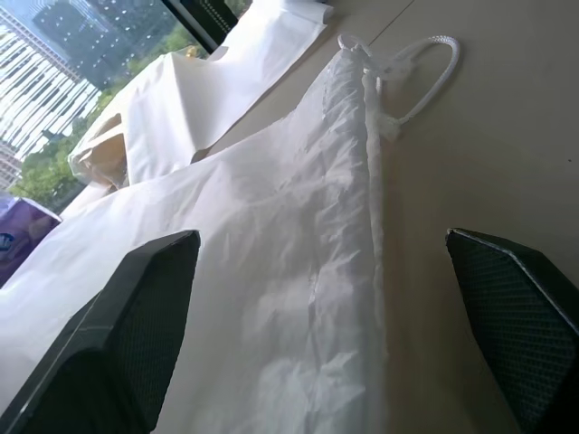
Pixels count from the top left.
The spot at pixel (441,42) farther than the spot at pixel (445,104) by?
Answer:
The distance from the camera to the spot at pixel (441,42) exceeds that to the spot at pixel (445,104) by 2.9 centimetres.
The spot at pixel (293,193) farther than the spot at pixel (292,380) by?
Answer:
The distance from the camera to the spot at pixel (293,193) exceeds that to the spot at pixel (292,380) by 4.8 centimetres.
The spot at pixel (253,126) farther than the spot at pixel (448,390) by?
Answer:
The distance from the camera to the spot at pixel (253,126) exceeds that to the spot at pixel (448,390) by 19.1 centimetres.
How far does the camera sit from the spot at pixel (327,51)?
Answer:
The camera's distance to the spot at pixel (327,51) comes out to 26.7 centimetres.
